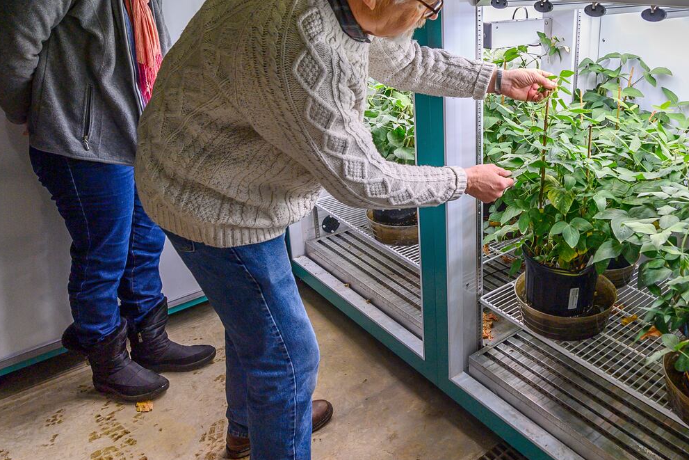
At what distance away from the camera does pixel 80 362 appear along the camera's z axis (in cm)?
254

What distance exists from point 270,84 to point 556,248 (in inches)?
39.8

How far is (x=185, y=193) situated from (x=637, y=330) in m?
1.39

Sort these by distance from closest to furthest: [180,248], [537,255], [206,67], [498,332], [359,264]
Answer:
[206,67], [180,248], [537,255], [498,332], [359,264]

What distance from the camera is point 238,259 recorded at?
135 cm

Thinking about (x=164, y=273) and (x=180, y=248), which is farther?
(x=164, y=273)

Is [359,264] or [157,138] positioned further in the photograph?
[359,264]

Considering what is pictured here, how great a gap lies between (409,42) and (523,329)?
1.09 metres

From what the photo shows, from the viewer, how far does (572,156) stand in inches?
62.8

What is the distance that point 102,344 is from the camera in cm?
221

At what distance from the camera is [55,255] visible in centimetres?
230

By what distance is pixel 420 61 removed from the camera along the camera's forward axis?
56.1 inches

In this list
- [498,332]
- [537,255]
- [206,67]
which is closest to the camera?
[206,67]

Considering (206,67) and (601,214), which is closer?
(206,67)

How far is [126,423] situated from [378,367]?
0.87 meters

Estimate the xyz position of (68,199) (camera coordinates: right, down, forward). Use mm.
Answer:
(-835, -98, 1984)

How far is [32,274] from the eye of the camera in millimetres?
2278

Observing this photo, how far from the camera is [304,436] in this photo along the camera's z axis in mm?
1626

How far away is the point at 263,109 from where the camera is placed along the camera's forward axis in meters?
1.09

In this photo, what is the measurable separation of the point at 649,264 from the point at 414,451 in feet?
3.16

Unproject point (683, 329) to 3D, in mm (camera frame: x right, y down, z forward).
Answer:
(888, 262, 1537)

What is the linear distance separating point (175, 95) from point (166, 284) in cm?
151

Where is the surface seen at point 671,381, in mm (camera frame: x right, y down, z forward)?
(808, 374, 1459)
